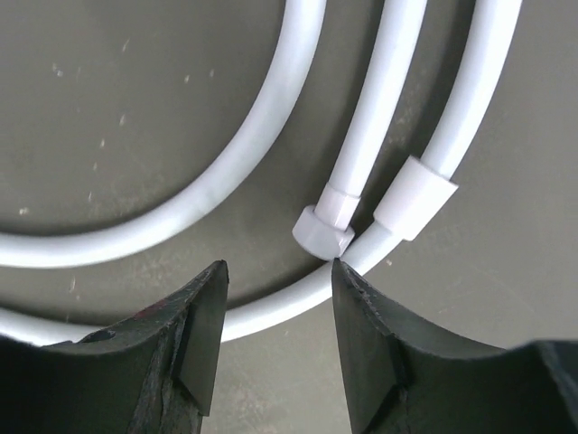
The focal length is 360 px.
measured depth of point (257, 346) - 19.2 centimetres
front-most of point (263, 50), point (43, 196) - Point (263, 50)
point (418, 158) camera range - 13.9 centimetres
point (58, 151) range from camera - 15.0 centimetres
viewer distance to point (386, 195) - 14.4 centimetres
